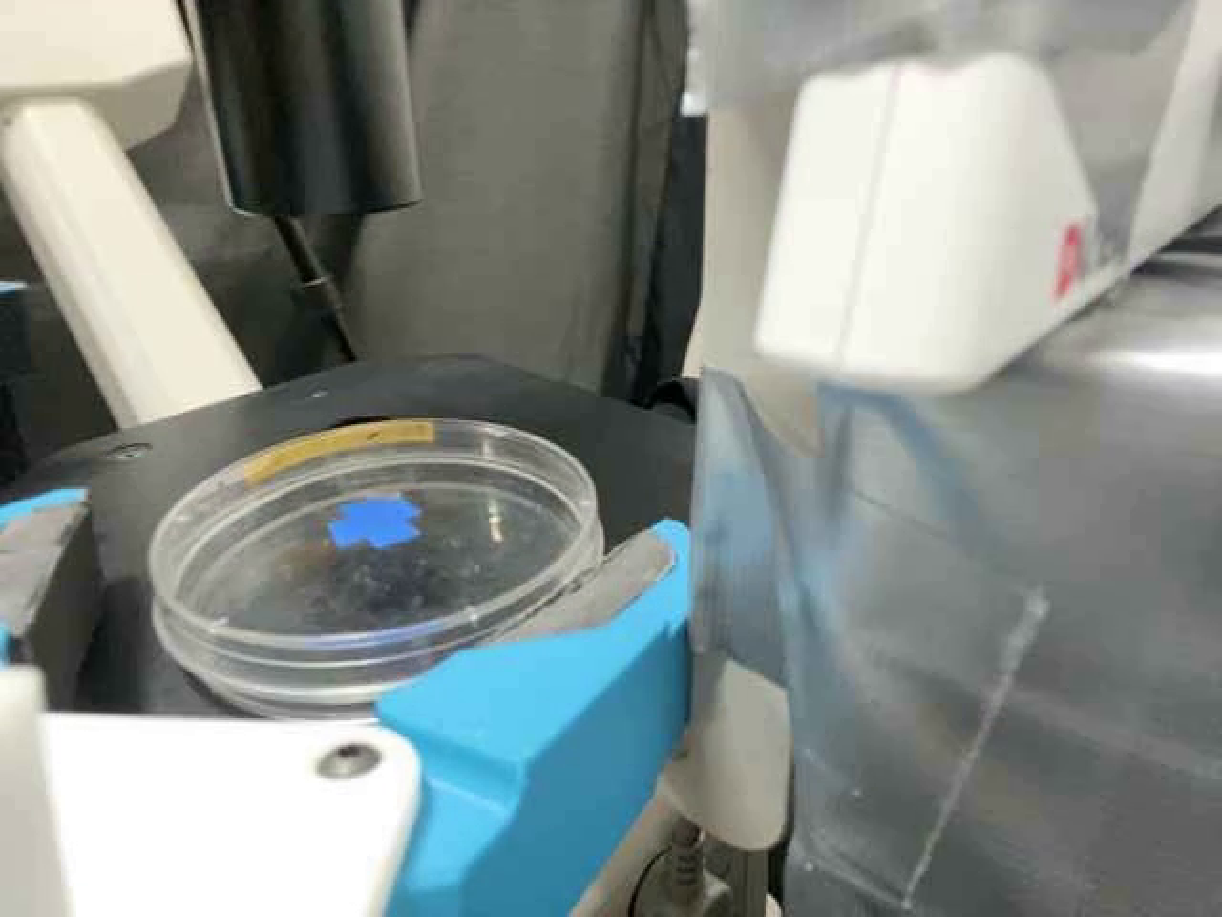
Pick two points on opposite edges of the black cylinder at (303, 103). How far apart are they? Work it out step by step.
Real span ≈ 4.3 cm
Edges: (211, 112), (409, 94)
Apparent span = √((409 − 211)² + (112 − 94)²) = 199 px
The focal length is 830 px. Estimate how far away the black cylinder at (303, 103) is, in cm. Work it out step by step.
Depth = focal length × real span / apparent span = 830 × 4.3 / 199 = 17.9 cm
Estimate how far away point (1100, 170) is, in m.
0.078
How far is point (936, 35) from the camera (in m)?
0.063
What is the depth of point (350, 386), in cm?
30.1
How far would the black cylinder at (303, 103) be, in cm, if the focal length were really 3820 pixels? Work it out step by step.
Depth = focal length × real span / apparent span = 3820 × 4.3 / 199 = 82.5 cm
